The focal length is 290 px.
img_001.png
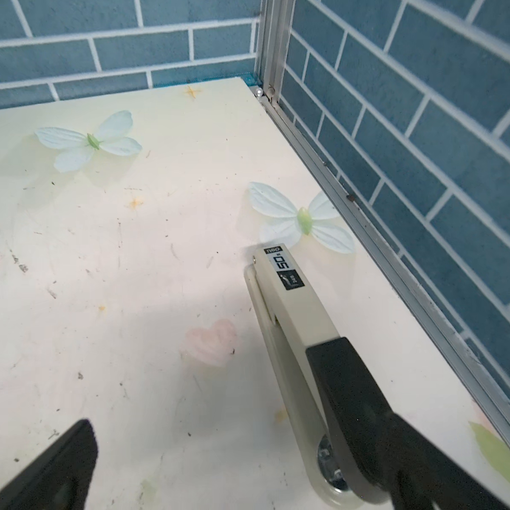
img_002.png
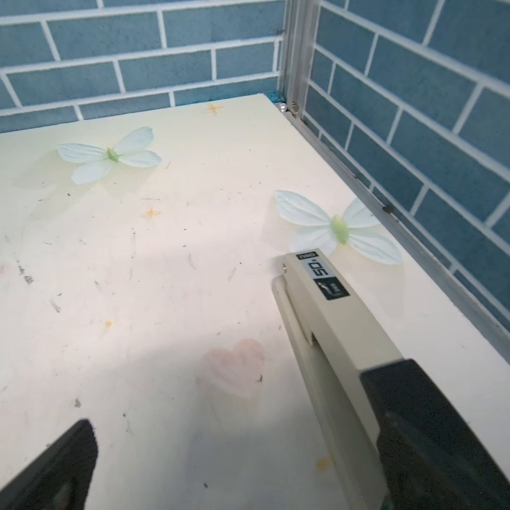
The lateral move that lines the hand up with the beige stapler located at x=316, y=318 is 4.5 cm to the right.
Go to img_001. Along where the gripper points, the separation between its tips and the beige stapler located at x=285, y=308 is 8.2 cm.
